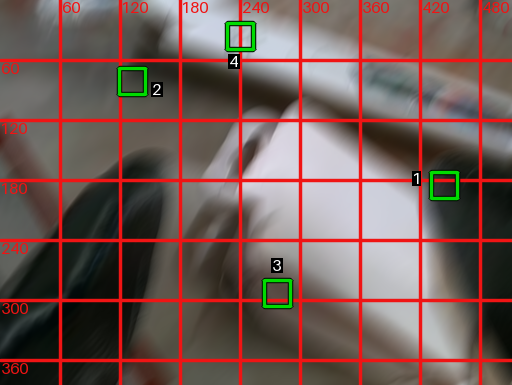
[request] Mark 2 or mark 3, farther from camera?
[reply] mark 2
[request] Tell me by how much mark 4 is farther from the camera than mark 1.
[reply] about 0.089 meters
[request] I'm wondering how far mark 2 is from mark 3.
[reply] about 0.121 meters
